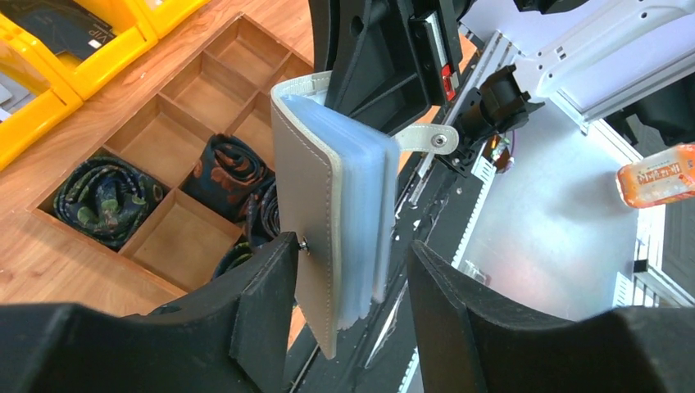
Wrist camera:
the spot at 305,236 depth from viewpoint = 154 millimeters
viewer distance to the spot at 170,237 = 397 millimeters
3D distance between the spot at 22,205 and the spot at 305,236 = 374 millimeters
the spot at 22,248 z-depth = 345 millimeters
